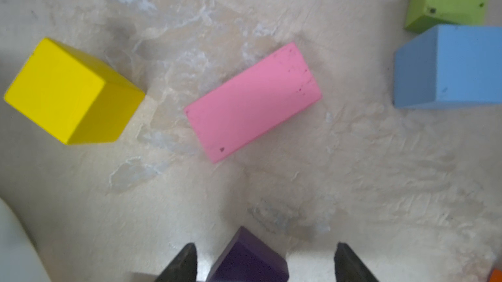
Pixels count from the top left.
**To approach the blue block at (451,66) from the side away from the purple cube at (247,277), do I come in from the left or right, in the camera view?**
Right.

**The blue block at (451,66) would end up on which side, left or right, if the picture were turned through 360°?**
Right.

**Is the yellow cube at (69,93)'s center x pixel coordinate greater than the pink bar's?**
No.

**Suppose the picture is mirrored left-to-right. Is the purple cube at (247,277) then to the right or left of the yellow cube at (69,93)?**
Left.

